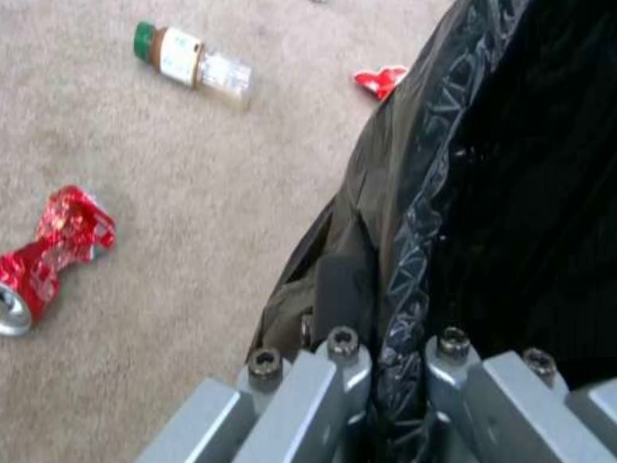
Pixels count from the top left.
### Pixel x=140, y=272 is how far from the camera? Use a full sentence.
The distance between the lens and pixel x=140, y=272 is 17.5 inches.

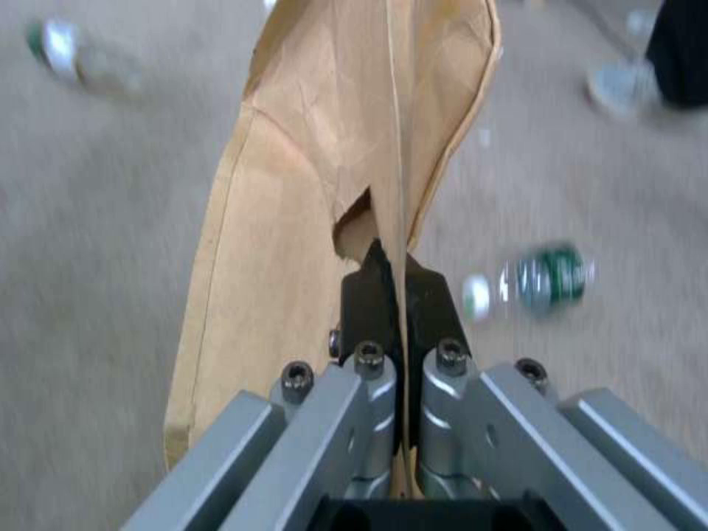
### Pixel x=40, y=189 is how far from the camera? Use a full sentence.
The distance between the lens and pixel x=40, y=189 is 18.8 inches.

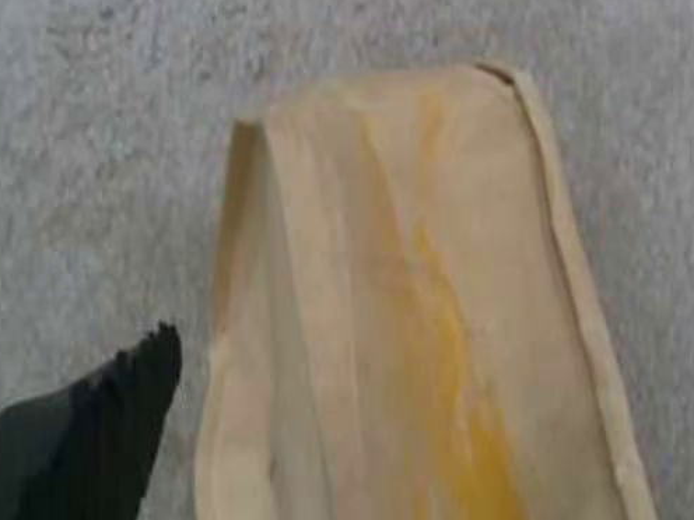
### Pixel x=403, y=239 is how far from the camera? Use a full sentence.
The distance between the lens and pixel x=403, y=239 is 5.7 inches.

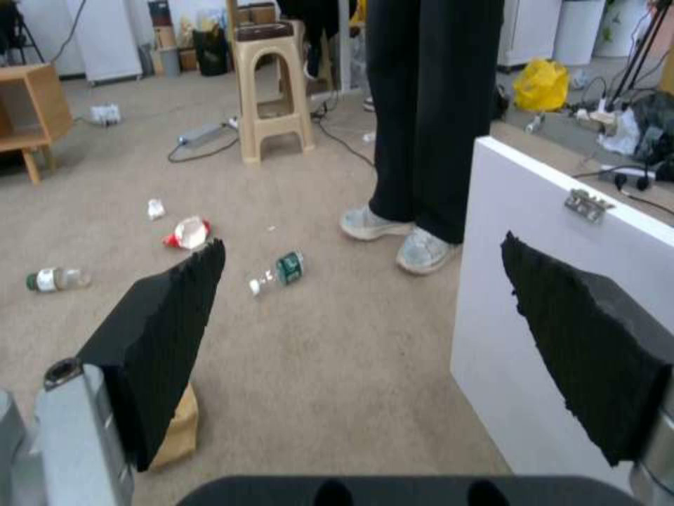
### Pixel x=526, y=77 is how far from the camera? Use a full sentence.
The distance between the lens and pixel x=526, y=77 is 87.3 inches.

